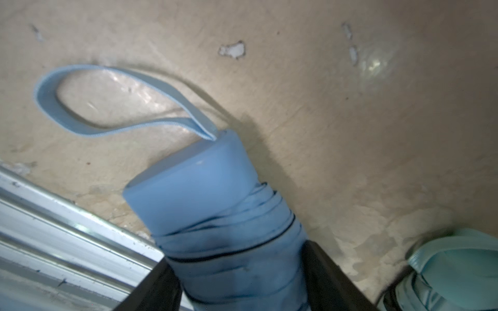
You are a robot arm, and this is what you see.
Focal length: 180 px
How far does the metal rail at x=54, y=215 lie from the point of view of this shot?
Approximately 0.099 m.

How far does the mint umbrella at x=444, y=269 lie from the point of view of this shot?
Approximately 0.108 m.

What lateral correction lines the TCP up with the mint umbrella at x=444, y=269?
Right: 0.122 m.

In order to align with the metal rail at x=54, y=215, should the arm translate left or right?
Left.

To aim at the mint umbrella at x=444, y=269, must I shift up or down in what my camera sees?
Down.

